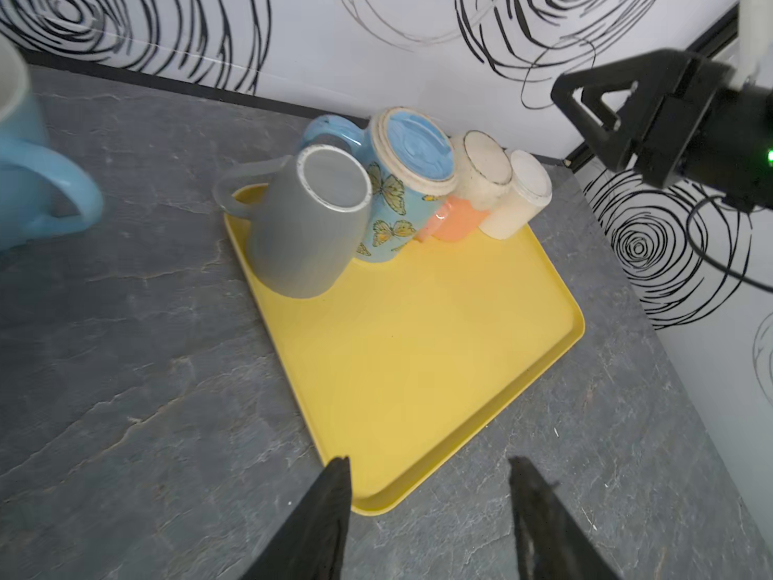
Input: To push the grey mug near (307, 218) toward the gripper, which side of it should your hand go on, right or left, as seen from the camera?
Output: left
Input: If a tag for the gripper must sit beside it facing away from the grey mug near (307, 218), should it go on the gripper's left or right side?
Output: right
